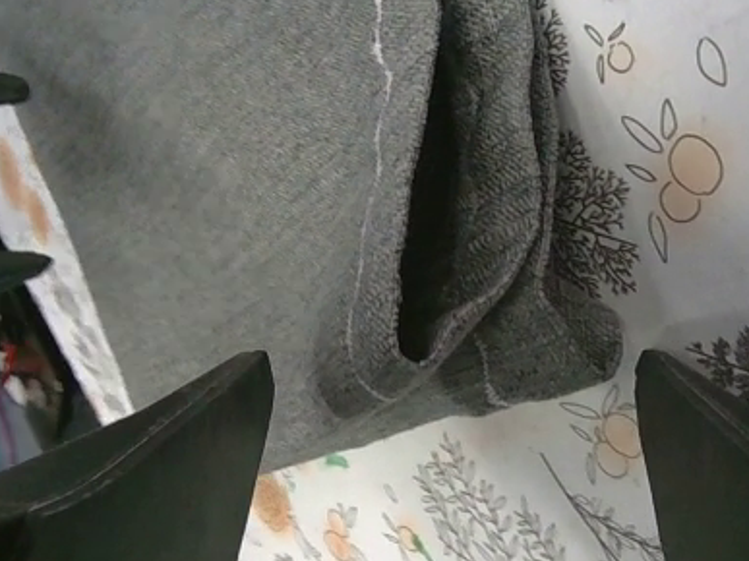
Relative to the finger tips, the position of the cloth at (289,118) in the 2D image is higher.
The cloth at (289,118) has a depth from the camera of 21 centimetres.
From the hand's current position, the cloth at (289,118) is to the left.
